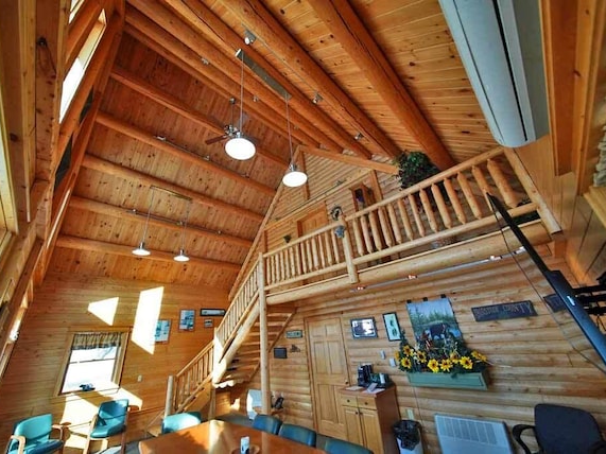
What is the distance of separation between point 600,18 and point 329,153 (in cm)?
645

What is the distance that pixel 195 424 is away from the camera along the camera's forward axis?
382 centimetres

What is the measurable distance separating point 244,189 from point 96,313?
16.9ft

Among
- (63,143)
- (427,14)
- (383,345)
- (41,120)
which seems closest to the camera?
(41,120)

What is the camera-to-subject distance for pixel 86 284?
21.4 feet

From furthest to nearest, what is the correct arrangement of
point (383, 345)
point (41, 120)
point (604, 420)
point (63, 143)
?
point (383, 345)
point (604, 420)
point (63, 143)
point (41, 120)

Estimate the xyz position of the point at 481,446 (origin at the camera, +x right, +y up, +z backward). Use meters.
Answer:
(2.41, -2.99, -3.62)

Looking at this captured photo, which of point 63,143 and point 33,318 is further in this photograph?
point 33,318

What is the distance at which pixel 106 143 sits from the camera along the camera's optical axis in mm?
5556

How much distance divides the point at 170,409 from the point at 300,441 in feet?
15.4

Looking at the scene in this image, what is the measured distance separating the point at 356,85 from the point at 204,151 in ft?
14.7

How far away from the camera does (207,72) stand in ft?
14.7

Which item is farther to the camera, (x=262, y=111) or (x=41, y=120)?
(x=262, y=111)

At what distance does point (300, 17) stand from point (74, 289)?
25.7ft

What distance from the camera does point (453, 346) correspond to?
3916 millimetres

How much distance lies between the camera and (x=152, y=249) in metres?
7.17

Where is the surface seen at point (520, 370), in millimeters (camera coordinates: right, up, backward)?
(2878, -1914, -3558)

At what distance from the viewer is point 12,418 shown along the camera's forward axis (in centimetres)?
489

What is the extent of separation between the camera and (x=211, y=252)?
825cm

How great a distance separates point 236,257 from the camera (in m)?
8.80

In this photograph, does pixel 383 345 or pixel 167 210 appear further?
pixel 167 210

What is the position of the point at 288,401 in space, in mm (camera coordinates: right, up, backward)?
(-377, -4115, -6041)

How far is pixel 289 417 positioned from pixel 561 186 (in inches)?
260
